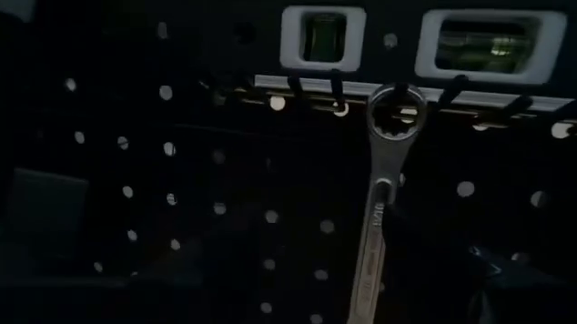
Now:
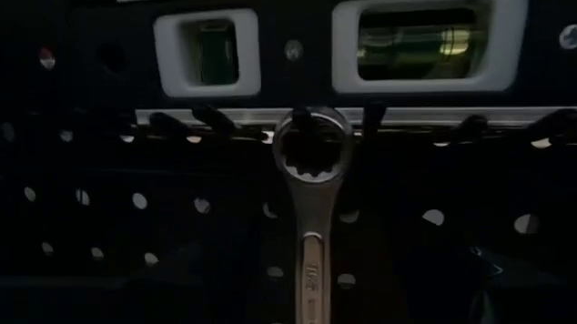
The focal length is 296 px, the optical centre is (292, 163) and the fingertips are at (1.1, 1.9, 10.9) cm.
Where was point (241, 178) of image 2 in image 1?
[311, 144]
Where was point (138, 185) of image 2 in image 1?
[219, 143]
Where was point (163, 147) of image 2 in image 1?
[249, 112]
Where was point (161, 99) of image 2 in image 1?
[277, 68]
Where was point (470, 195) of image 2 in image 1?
[498, 172]
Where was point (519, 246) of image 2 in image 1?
[529, 221]
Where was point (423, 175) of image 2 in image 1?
[464, 152]
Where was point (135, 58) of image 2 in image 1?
[262, 35]
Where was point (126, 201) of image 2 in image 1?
[207, 156]
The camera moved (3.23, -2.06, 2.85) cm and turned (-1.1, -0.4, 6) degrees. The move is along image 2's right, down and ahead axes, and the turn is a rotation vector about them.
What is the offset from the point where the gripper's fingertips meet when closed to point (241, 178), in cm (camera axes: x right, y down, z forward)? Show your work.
In image 1: (311, 144)
Lens distortion: small
Corrected for the turn = (311, 144) rotated by (1.1, 0.4, -6) degrees = (311, 136)
Parallax in x = 311 − 241 = 70 px
Pixels from centre = 311 − 292 = 19 px
Depth = (focal length × move right − pixels from centre × move ahead) ÷ parallax = (296 × 3.23 − 19 × 2.85) ÷ 70 = (956.08 − 54.15) ÷ 70 = 901.93 ÷ 70 = 12.9 cm
Right of the camera = (x − centre x) × depth ÷ focal length = (241 − 292) × 12.9 ÷ 296 = -2.2 cm
Down from the camera = (y − centre y) × depth ÷ focal length = (178 − 163) × 12.9 ÷ 296 = 0.7 cm
Offset = (right, down, depth) − fingertips = (-2.2, 0.7, 12.9) − (1.1, 1.9, 10.9) = (-3.3, -1.2, 2.0) cm
Between the fingers? no
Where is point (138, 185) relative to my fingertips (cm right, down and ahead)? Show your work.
In image 1: (219, 143)
Lens distortion: small
Corrected for the turn = (219, 143) rotated by (1.1, 0.4, -6) degrees = (219, 145)
Parallax in x = 219 − 138 = 81 px
Pixels from centre = 219 − 292 = -73 px
Depth = (focal length × move right − pixels from centre × move ahead) ÷ parallax = (296 × 3.23 − (-73) × 2.85) ÷ 81 = (956.08 − (-208.05)) ÷ 81 = 1164.13 ÷ 81 = 14.4 cm
Right of the camera = (x − centre x) × depth ÷ focal length = (138 − 292) × 14.4 ÷ 296 = -7.5 cm
Down from the camera = (y − centre y) × depth ÷ focal length = (185 − 163) × 14.4 ÷ 296 = 1.1 cm
Offset = (right, down, depth) − fingertips = (-7.5, 1.1, 14.4) − (1.1, 1.9, 10.9) = (-8.6, -0.8, 3.5) cm
Between the fingers? no
